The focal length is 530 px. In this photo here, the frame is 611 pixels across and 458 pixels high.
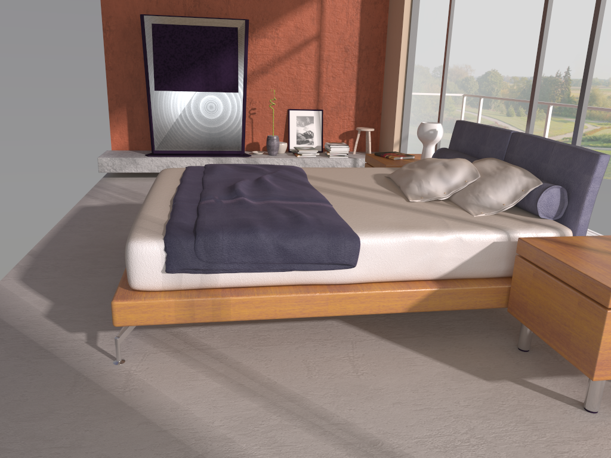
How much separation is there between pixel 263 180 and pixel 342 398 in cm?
157

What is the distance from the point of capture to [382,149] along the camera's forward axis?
7098mm

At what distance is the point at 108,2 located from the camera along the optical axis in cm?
617

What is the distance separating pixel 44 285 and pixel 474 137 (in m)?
3.10

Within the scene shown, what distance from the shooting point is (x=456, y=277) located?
265 centimetres

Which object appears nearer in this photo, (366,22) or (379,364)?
(379,364)

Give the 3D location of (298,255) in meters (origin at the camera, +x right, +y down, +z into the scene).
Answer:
(-0.03, 0.12, 2.41)

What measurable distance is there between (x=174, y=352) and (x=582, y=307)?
5.85 ft

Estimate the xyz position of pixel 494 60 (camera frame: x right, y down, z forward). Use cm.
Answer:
(766, -682, 2140)

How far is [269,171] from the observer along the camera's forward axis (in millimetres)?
3793

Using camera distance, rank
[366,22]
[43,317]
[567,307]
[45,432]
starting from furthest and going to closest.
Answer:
1. [366,22]
2. [43,317]
3. [567,307]
4. [45,432]

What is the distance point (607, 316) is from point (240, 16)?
568 centimetres

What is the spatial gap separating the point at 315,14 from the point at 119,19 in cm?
235

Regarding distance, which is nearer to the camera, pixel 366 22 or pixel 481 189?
pixel 481 189

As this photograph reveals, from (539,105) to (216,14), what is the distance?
1803cm

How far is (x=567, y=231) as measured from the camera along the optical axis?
8.85 ft

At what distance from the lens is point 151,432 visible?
1953 mm

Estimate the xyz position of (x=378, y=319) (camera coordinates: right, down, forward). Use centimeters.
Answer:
(40, 50, 291)

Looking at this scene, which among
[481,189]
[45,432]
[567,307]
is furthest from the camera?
[481,189]

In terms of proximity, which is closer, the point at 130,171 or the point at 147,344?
the point at 147,344

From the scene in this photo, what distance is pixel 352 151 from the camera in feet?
23.5

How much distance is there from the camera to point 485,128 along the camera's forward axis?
12.4 ft

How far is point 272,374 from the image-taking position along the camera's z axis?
2.35 metres
